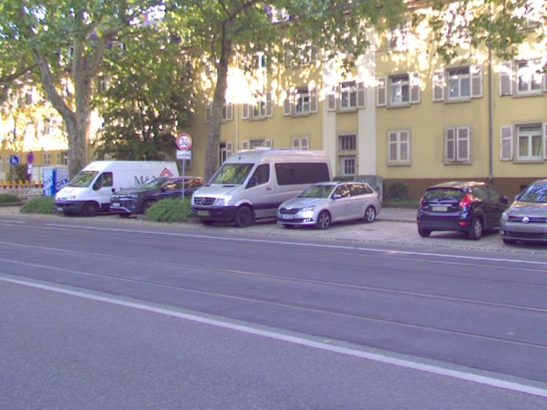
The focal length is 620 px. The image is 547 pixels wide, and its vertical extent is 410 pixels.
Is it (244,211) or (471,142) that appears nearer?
(244,211)

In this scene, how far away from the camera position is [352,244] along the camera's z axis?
15270 mm

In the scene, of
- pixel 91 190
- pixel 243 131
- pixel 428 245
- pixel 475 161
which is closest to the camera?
pixel 428 245

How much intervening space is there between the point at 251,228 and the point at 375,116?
14.3 meters

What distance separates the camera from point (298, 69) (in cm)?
3603

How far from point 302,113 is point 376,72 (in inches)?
219

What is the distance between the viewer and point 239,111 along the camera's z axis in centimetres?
3950

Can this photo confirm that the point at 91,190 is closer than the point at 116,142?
Yes

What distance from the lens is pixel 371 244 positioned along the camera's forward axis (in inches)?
607

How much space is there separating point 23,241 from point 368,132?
21.0 metres

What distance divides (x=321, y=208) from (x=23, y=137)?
45.7 metres

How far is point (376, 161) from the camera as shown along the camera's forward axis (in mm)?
32483

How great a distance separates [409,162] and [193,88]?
17780 millimetres

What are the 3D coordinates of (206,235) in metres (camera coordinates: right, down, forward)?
(-1.87, 0.82, 18.01)

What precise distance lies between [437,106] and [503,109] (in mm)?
3448

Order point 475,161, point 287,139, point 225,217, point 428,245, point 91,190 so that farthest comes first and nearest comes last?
point 287,139, point 475,161, point 91,190, point 225,217, point 428,245

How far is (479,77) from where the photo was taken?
28.3 metres

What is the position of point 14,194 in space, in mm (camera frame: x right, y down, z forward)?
(-18175, -795, 45492)

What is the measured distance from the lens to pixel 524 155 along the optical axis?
2756 centimetres

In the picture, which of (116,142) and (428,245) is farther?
(116,142)

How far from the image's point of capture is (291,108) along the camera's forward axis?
3651 centimetres

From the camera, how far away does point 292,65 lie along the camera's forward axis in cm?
2980

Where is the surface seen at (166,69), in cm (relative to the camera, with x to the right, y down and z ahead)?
(-569, -714, 3354)
